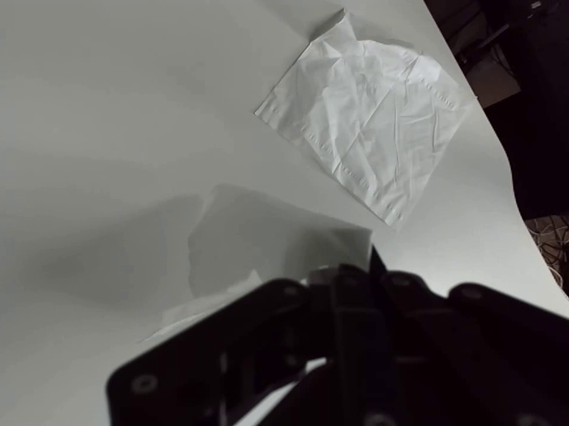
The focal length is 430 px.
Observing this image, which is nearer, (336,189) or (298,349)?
(298,349)

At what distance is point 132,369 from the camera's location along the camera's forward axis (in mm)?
88

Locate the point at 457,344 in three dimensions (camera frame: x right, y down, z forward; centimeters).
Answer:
(3.7, 2.8, 9.3)

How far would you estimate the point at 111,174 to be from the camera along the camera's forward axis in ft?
1.299

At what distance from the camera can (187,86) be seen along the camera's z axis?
17.16 inches

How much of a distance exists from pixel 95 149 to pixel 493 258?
0.460m

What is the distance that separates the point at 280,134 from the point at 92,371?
0.286 m

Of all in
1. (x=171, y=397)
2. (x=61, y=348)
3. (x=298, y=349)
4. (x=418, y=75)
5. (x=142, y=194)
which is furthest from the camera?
(x=418, y=75)

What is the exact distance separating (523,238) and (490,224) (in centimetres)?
5.3

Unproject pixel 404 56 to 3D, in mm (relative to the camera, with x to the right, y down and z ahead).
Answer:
(142, -186, 520)

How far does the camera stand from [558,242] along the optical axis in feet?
5.187

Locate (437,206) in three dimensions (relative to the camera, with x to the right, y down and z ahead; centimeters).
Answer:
(18.0, -0.8, 51.6)

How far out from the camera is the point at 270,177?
1.474ft

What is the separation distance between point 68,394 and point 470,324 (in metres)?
0.358

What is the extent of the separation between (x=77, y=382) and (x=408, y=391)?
355 mm

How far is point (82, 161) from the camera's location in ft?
1.278

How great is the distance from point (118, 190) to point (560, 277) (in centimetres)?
162.6

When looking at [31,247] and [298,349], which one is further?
[31,247]

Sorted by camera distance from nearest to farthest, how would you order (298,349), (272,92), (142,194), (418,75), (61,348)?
(298,349), (61,348), (142,194), (272,92), (418,75)

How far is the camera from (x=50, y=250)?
368mm

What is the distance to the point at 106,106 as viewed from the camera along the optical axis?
405 mm

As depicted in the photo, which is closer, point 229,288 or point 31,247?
point 31,247

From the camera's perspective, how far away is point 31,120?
381 mm
